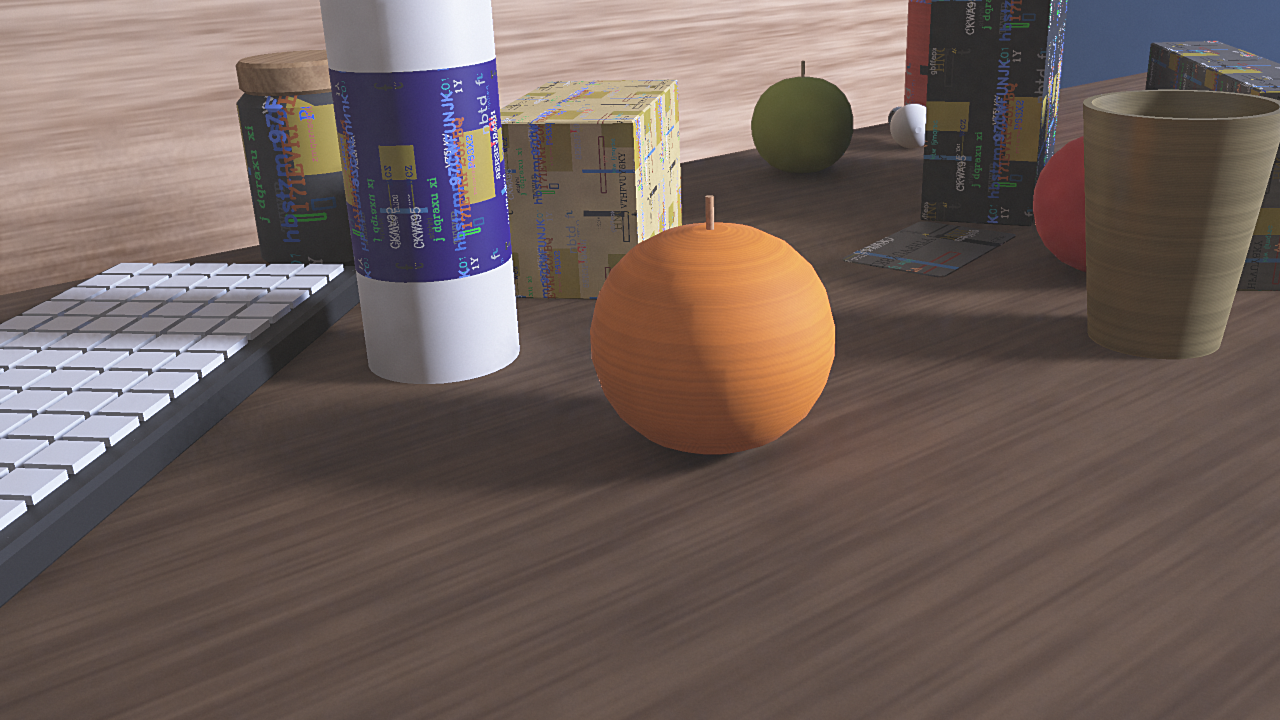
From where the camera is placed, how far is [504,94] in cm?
108.8

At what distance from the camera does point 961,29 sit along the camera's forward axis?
58.5 cm

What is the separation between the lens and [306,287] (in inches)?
19.60

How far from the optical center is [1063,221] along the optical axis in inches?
19.81

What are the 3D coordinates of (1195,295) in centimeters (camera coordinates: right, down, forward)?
(20.0, -2.3, 41.5)

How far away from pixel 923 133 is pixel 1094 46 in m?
3.500

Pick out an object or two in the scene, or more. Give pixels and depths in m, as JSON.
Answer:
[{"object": "bulb", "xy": [908, 125], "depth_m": 0.792}, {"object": "jar", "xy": [293, 158], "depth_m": 0.549}]

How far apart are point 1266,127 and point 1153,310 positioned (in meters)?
0.072

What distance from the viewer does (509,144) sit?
1.642 feet

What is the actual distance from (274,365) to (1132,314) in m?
0.325

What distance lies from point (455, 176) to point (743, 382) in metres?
0.143

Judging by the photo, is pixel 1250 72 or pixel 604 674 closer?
pixel 604 674

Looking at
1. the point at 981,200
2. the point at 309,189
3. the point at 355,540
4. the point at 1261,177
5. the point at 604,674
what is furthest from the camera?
the point at 981,200

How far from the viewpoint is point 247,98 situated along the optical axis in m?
0.552

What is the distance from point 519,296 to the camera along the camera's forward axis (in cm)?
52.6

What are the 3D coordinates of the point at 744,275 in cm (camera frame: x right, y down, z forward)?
(3.0, -2.4, 33.3)

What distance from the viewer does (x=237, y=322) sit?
45.7 centimetres

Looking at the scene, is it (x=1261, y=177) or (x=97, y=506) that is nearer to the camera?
(x=97, y=506)
